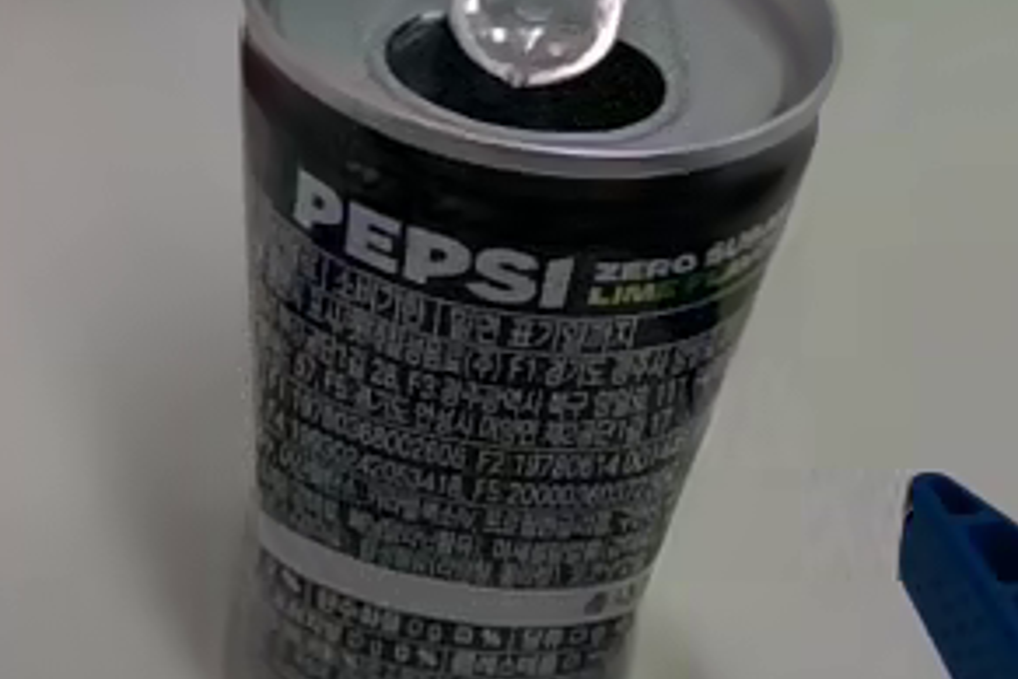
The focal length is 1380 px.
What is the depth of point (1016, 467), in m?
0.21
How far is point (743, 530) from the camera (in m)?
0.20
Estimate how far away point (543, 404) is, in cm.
11.5
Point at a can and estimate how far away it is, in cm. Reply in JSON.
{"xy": [512, 208], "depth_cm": 10.3}
